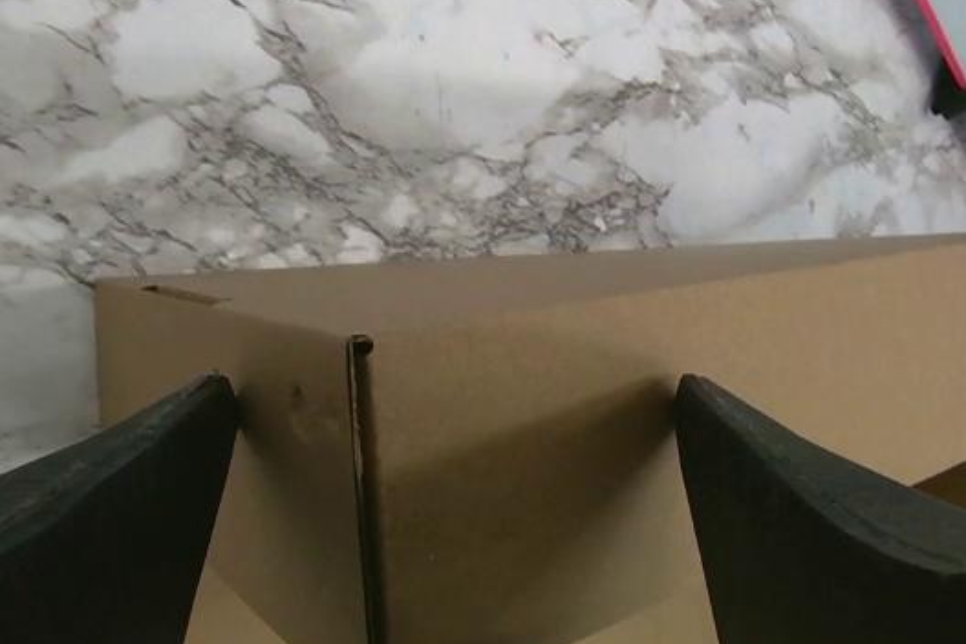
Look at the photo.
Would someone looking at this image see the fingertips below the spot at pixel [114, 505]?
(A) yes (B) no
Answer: B
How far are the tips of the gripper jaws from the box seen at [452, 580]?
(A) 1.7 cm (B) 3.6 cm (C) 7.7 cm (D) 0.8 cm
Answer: B
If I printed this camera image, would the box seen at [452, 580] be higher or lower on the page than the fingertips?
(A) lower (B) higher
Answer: A
